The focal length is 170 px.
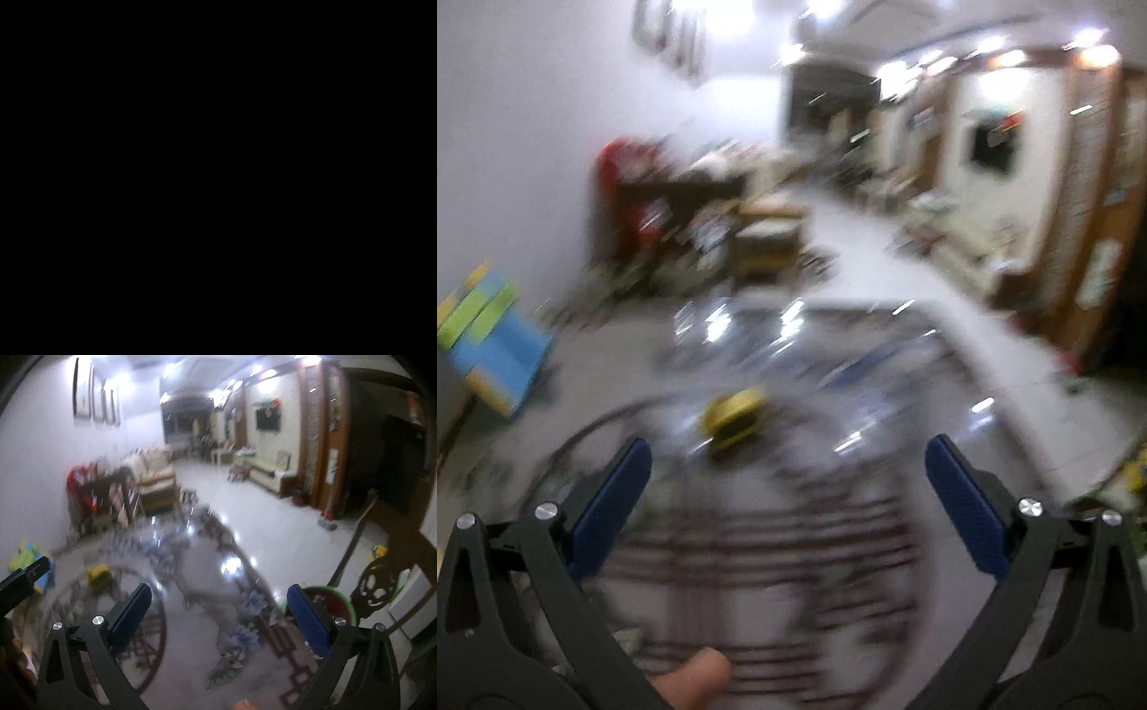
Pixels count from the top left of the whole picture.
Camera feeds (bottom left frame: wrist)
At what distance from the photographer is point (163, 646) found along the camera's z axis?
27.3cm

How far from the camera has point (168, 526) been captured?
0.62m

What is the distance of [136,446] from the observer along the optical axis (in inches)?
118.04

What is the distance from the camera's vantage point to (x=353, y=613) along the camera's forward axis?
335 millimetres

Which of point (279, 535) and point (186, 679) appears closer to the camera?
point (186, 679)

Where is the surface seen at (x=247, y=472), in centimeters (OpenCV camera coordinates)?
(60.7, -140.1, 328.6)

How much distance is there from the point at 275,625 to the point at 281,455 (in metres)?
3.08

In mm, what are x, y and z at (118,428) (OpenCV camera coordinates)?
(-1770, -1957, 2097)

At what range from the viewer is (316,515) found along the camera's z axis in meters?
2.08

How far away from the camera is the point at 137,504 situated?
68.34 inches

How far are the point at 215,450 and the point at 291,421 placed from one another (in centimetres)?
279.6

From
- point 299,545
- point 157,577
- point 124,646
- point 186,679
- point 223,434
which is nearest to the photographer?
point 124,646

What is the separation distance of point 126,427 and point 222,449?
280.4 cm

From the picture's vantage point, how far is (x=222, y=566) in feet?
1.45

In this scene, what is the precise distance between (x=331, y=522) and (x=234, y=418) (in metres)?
3.67

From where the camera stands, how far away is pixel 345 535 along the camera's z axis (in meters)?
1.68

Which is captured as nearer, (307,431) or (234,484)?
(307,431)
